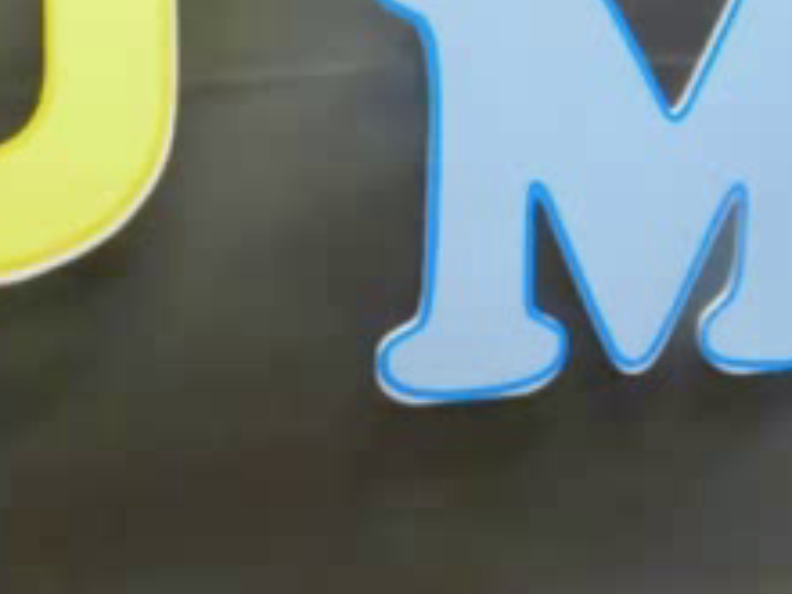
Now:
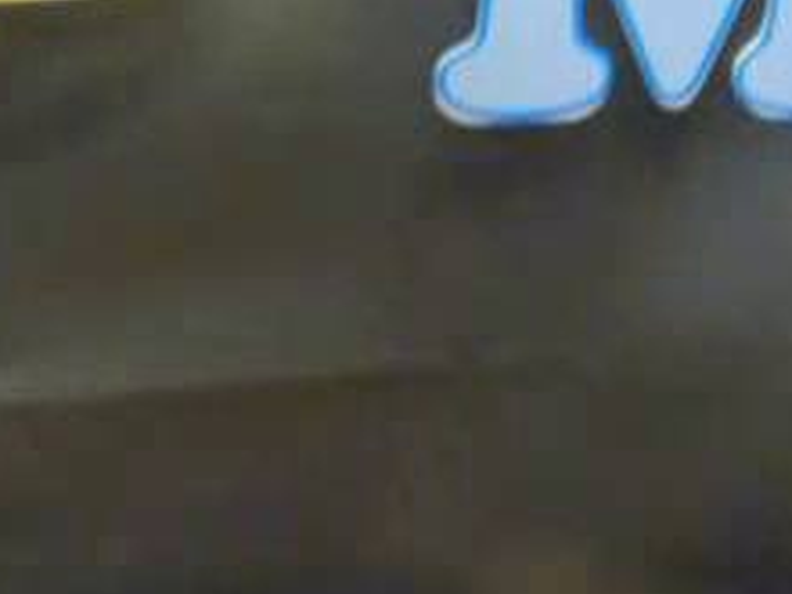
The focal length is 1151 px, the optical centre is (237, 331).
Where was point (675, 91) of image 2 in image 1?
[634, 356]
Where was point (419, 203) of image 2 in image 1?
[366, 479]
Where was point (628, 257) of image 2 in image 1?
[589, 522]
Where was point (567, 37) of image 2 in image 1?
[517, 309]
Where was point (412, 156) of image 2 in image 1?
[357, 434]
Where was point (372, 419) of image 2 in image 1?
out of view
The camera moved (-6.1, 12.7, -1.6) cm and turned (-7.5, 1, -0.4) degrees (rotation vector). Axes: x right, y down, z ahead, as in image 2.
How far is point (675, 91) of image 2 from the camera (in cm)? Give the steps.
In image 1: (634, 356)
Lens distortion: too large to triangulate
Estimated depth ≈ 85.9 cm
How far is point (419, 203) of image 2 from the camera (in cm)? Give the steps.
In image 1: (366, 479)
Lens distortion: too large to triangulate
Estimated depth ≈ 86.9 cm
